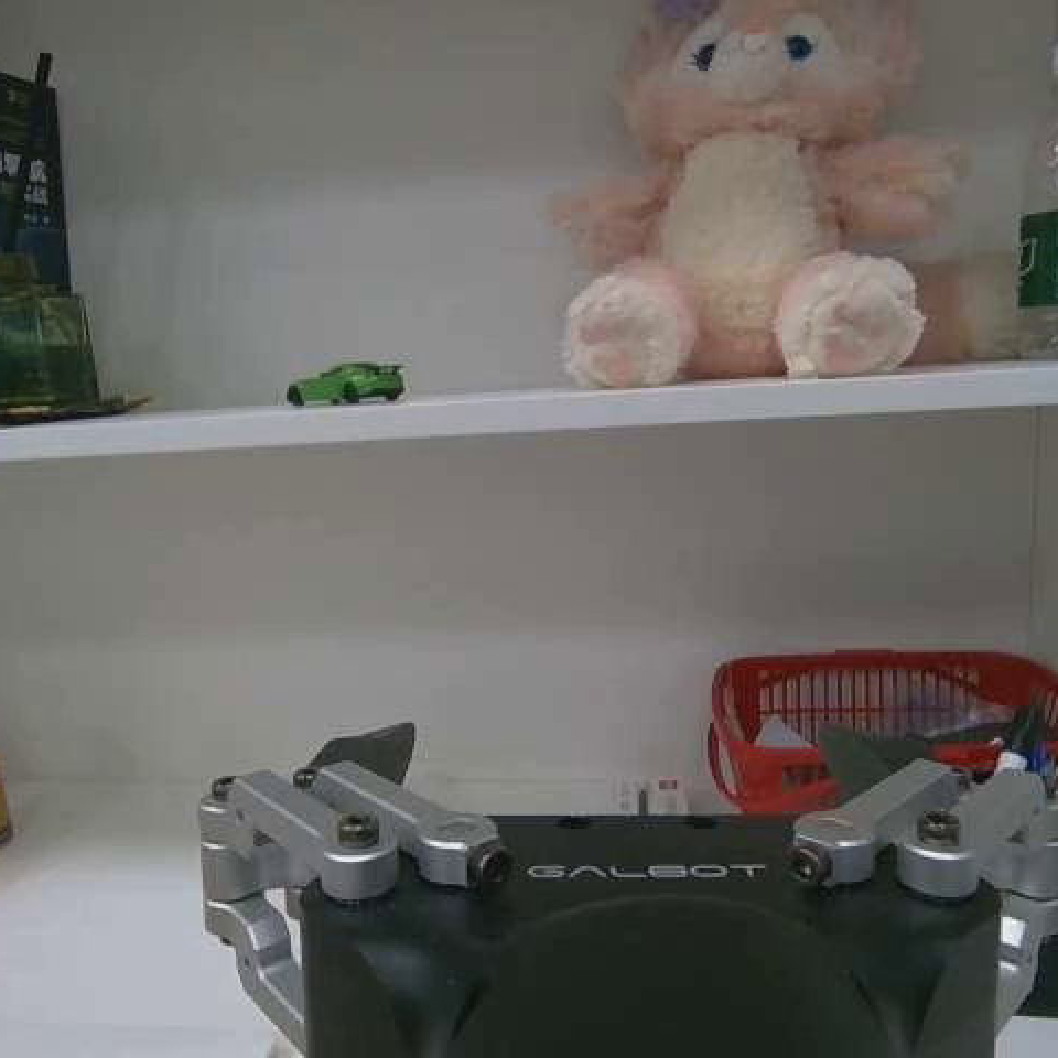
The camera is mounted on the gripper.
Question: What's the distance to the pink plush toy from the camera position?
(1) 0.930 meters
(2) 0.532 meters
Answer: (2)

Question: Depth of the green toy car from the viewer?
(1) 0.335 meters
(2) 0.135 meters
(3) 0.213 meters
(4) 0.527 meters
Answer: (4)

